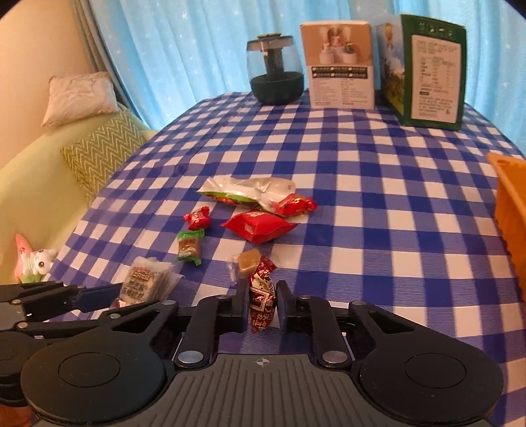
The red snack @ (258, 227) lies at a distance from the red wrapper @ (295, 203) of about 5.1 cm.
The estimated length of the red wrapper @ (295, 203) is 4.1 cm.
